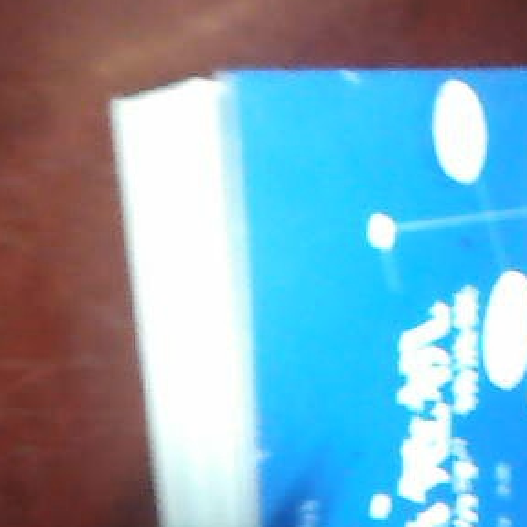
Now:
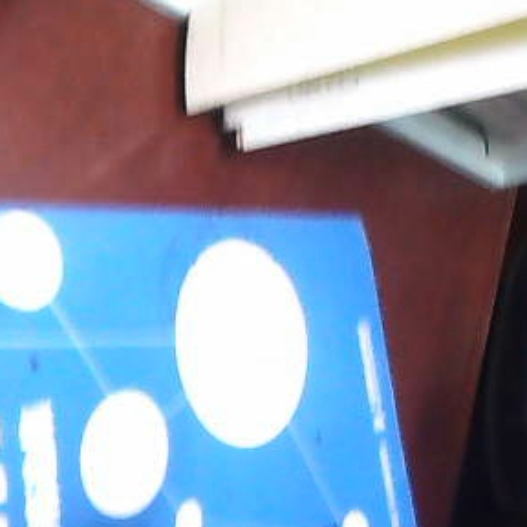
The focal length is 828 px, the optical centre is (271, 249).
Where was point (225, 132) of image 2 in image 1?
out of view
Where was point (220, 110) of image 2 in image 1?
out of view
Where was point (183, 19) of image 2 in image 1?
out of view
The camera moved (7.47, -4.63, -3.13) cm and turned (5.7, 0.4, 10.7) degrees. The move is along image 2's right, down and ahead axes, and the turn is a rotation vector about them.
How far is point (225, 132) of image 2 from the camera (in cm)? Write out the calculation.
In image 1: out of view, so can't triangulate
Depth by eye ≈ 27.9 cm
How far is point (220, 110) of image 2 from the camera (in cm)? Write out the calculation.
In image 1: out of view, so can't triangulate
Depth by eye ≈ 27.8 cm
